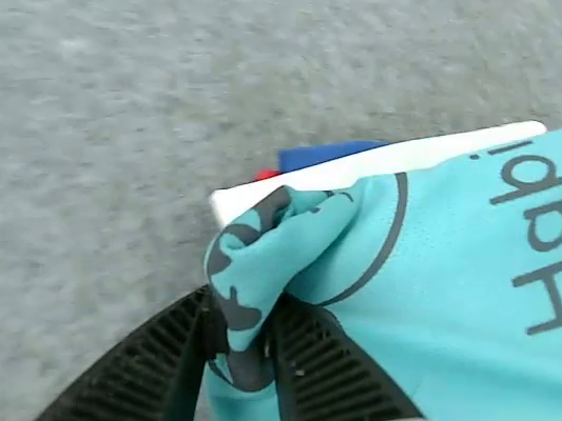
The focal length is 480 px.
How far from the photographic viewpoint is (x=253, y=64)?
0.259m

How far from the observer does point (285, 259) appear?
0.382ft

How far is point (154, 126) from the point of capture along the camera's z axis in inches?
8.97

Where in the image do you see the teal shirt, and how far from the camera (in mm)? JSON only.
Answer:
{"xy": [452, 319], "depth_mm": 143}

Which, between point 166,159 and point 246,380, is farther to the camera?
point 166,159

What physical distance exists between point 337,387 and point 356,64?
231 mm

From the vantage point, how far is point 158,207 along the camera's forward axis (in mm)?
216

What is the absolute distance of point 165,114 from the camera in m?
0.232

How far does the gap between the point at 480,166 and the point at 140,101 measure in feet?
0.509

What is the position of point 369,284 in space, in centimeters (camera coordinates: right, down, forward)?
(2.6, 2.2, 14.6)

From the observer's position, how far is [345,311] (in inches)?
5.77

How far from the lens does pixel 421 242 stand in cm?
14.8

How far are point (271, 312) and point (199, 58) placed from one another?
0.171m

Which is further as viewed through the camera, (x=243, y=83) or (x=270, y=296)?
(x=243, y=83)

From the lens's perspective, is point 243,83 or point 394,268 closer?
point 394,268

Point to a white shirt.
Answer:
(378,165)

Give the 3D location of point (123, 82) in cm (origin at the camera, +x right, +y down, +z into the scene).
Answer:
(-7.6, -6.2, 22.9)

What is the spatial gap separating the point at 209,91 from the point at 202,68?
1.3 centimetres

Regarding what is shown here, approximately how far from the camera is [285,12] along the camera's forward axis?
27.7 cm

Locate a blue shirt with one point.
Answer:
(329,153)
